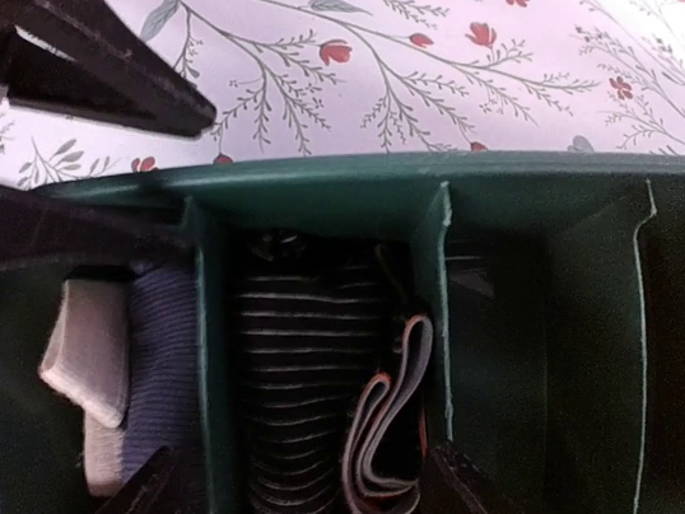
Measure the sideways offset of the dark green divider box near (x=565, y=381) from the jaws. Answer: 99 mm to the right
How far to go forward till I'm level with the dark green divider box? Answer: 39 mm
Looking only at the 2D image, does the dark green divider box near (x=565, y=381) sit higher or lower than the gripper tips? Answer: higher
